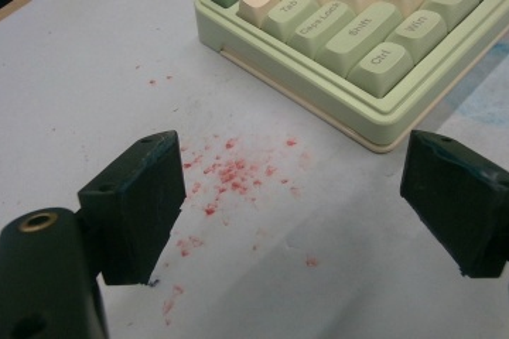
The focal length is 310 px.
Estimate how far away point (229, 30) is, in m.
0.163
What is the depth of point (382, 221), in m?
0.122
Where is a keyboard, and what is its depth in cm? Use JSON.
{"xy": [365, 60], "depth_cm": 12.6}
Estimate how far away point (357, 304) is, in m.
0.109
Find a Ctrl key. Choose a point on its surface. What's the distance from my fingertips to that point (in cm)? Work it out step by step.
Where the fingertips would meet: pixel (290, 156), depth ~ 10.8 cm
Ctrl key: pixel (382, 68), depth ~ 12.1 cm
Forward = object depth - fingertip depth = 12.1 - 10.8 = 1.3 cm
Right of the fingertips ~ 3.7 cm
Down from the fingertips ~ -3.6 cm
Total distance = sqrt(forward**2 + right**2 + down**2) = sqrt(1.3**2 + 3.7**2 + (-3.6)**2) = 5.3 cm
